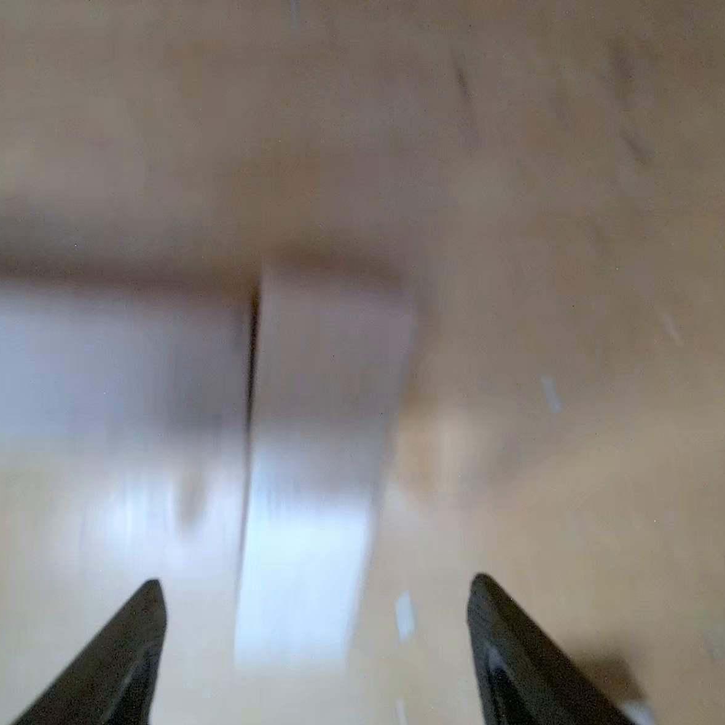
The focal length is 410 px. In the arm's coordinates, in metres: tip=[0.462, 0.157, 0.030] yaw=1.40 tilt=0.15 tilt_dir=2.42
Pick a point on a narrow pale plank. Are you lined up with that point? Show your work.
Narrow pale plank: pixel (316, 447)
Spot straight below the gripper: (307, 582)
Offset right in the image ~ 0.001 m
Offset up in the image ~ 0.036 m
Image right, in the arm's axes = (cos(yaw), sin(yaw)) = (cos(1.40), sin(1.40)) = (0.170, 0.985)
Image up, in the arm's axes = (-sin(yaw), cos(yaw)) = (-0.985, 0.170)
Move = offset right * image right + offset up * image up = 0.001 * (0.170, 0.985) + 0.036 * (-0.985, 0.170) = (-0.035, 0.007) m
New position = tip + move = (0.462, 0.157) + (-0.035, 0.007) = (0.427, 0.164) m
Distance to move = sqrt((-0.035)**2 + 0.007**2) = 0.036 m
Lined up (within 0.02 m)? 0.036 >= 0.02, so no
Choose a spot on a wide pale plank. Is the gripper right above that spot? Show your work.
Wide pale plank: pixel (80, 363)
Spot straight below the gripper: (307, 582)
Offset right in the image ~ -0.043 m
Offset up in the image ~ 0.055 m
Image right, in the arm's axes = (cos(yaw), sin(yaw)) = (cos(1.40), sin(1.40)) = (0.170, 0.985)
Image up, in the arm's axes = (-sin(yaw), cos(yaw)) = (-0.985, 0.170)
Move = offset right * image right + offset up * image up = -0.043 * (0.170, 0.985) + 0.055 * (-0.985, 0.170) = (-0.061, -0.033) m
New position = tip + move = (0.462, 0.157) + (-0.061, -0.033) = (0.401, 0.124) m
Distance to move = sqrt((-0.061)**2 + (-0.033)**2) = 0.069 m
Lined up (within 0.02 m)? 0.069 >= 0.02, so no
